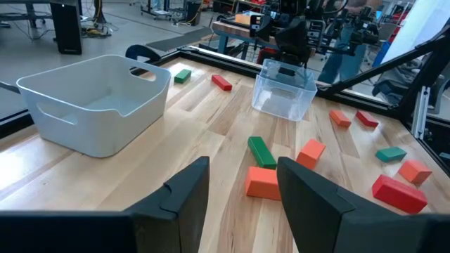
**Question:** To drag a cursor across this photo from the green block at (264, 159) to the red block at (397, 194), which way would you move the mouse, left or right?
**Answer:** Right

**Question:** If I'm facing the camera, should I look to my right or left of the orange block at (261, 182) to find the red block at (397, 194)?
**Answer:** Left

